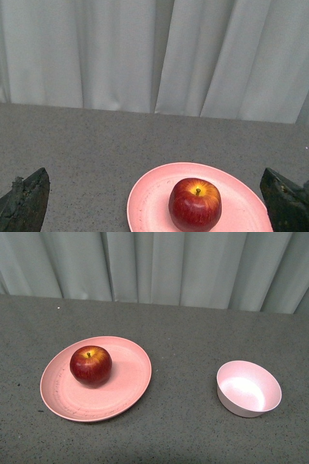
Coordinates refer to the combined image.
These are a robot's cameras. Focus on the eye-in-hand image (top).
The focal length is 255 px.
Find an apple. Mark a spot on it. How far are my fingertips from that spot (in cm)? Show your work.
Where the fingertips would meet: at (154, 176), depth: about 10.2 cm
Apple: at (195, 205), depth: about 35.2 cm
Forward = object depth - fingertip depth = 35.2 - 10.2 = 25.0 cm
Right of the fingertips: about 8.2 cm
Down from the fingertips: about 8.7 cm
Distance = sqrt(forward^2 + right^2 + down^2) = sqrt(25.0^2 + 8.2^2 + 8.7^2) = 27.7 cm
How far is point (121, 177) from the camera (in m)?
0.49
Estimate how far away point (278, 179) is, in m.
0.09
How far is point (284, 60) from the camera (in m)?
0.60
